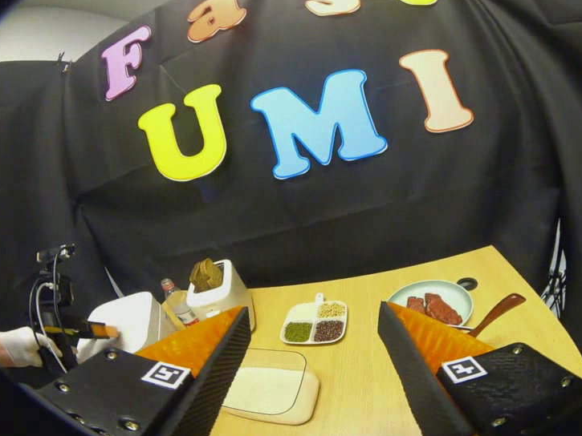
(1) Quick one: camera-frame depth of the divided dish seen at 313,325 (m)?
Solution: The camera is 0.571 m from the divided dish seen at 313,325.
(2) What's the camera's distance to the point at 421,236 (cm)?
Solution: Around 74.2 cm.
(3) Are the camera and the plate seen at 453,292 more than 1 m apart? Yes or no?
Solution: no
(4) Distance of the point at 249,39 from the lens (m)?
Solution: The depth is 0.628 m.
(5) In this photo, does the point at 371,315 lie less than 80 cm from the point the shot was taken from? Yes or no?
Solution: yes
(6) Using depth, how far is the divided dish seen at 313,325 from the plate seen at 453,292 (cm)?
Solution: I get 34.6 cm.
